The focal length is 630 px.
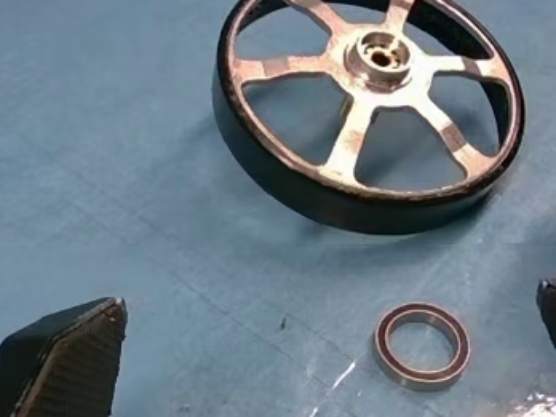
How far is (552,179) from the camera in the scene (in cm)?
17.6

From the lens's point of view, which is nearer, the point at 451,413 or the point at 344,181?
the point at 451,413

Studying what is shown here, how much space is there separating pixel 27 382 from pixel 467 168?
11.8 cm

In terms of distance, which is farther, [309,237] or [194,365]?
[309,237]

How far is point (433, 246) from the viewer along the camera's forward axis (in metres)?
0.16

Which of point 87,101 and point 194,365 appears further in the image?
point 87,101

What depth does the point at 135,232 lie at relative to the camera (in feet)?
0.53

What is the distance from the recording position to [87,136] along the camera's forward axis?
18.7cm

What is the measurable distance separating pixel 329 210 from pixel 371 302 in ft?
0.08

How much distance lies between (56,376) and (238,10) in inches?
4.77

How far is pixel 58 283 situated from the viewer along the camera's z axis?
150 millimetres

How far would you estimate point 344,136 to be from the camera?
6.05 inches

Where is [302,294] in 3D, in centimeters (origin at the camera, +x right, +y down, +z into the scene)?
(0.6, 2.0, 14.7)

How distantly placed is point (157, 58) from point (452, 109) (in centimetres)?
9.9

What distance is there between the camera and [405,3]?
0.18m

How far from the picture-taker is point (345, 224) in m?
0.16

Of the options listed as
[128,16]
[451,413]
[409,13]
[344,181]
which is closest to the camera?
[451,413]

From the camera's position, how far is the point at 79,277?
0.496 ft

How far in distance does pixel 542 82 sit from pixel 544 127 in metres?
0.02

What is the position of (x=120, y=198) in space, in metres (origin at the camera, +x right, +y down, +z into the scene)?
(-0.042, -0.002, 0.170)

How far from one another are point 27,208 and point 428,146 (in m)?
0.11

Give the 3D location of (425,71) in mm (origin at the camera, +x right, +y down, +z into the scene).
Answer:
(39, -36, 169)

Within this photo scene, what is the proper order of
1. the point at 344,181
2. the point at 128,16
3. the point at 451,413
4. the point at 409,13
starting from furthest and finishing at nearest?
1. the point at 128,16
2. the point at 409,13
3. the point at 344,181
4. the point at 451,413
